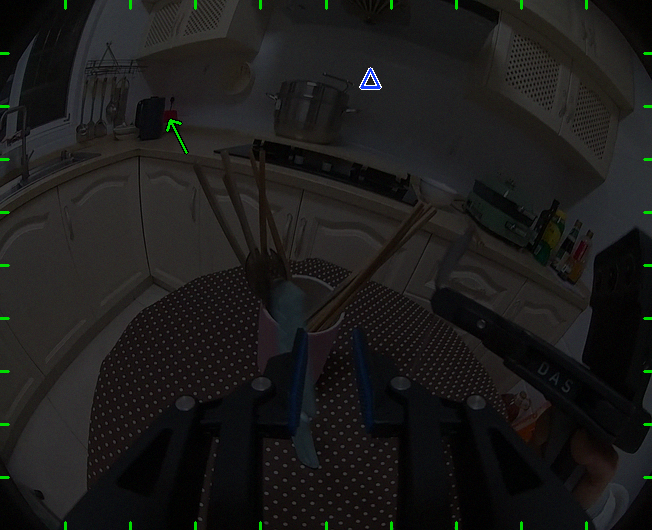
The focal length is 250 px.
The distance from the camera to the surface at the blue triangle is 91.6 cm.
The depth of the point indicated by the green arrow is 109.6 cm.
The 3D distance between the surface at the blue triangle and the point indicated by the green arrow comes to 117.8 cm.
